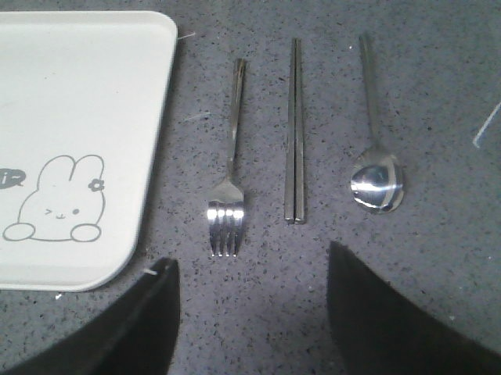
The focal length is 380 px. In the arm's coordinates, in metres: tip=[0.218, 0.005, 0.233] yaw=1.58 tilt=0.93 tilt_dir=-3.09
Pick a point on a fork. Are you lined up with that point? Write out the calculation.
Fork: at (225, 211)
Spot straight below the gripper: (272, 352)
Error right in the image ≈ -0.028 m
Error up in the image ≈ 0.089 m
Image right, in the arm's axes = (cos(yaw), sin(yaw)) = (cos(1.58), sin(1.58)) = (-0.009, 1.000)
Image up, in the arm's axes = (-sin(yaw), cos(yaw)) = (-1.000, -0.009)
Move = error right × image right + error up × image up = -0.028 × (-0.009, 1.000) + 0.089 × (-1.000, -0.009) = (-0.089, -0.029) m
New position = tip + move = (0.218, 0.005) + (-0.089, -0.029) = (0.129, -0.024) m
Distance to move = √((-0.089)² + (-0.029)²) = 0.094 m
Lined up (within 0.02 m)? 0.094 ≥ 0.02, so no
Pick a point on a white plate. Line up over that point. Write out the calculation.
White plate: at (84, 74)
Spot straight below the gripper: (272, 352)
Error right in the image ≈ -0.156 m
Error up in the image ≈ 0.228 m
Image right, in the arm's axes = (cos(yaw), sin(yaw)) = (cos(1.58), sin(1.58)) = (-0.009, 1.000)
Image up, in the arm's axes = (-sin(yaw), cos(yaw)) = (-1.000, -0.009)
Move = error right × image right + error up × image up = -0.156 × (-0.009, 1.000) + 0.228 × (-1.000, -0.009) = (-0.227, -0.158) m
New position = tip + move = (0.218, 0.005) + (-0.227, -0.158) = (-0.009, -0.153) m
Distance to move = √((-0.227)² + (-0.158)²) = 0.277 m
Lined up before the move (within 0.02 m)? 0.277 ≥ 0.02, so no
